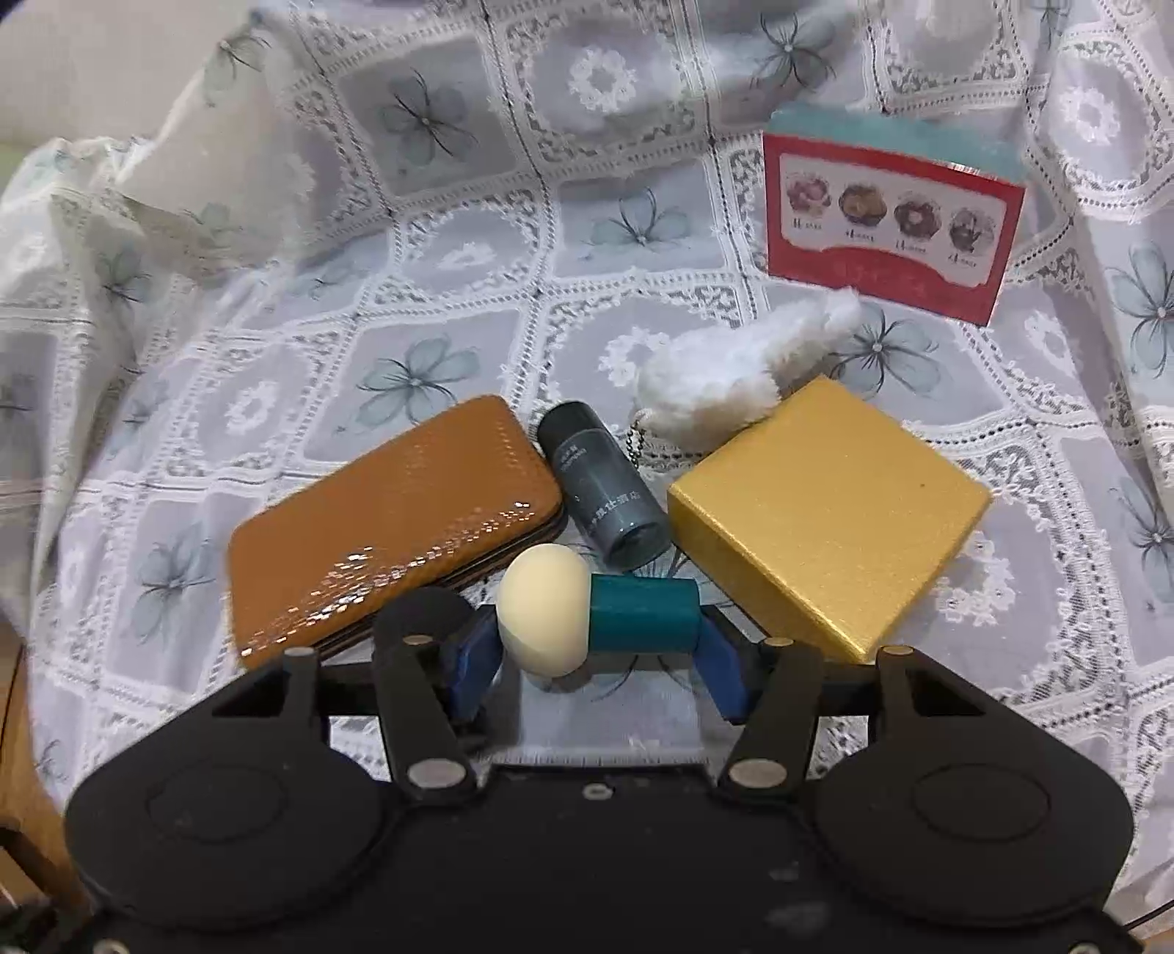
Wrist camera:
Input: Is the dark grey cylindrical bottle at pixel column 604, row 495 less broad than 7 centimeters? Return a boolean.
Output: True
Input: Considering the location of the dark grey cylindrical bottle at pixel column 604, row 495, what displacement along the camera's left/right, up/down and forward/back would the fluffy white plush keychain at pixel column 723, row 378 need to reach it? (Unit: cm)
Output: Left by 4.0 centimeters; down by 4.0 centimeters; forward by 0.8 centimeters.
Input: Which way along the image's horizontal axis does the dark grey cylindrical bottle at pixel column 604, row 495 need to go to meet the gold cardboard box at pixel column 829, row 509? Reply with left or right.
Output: Right.
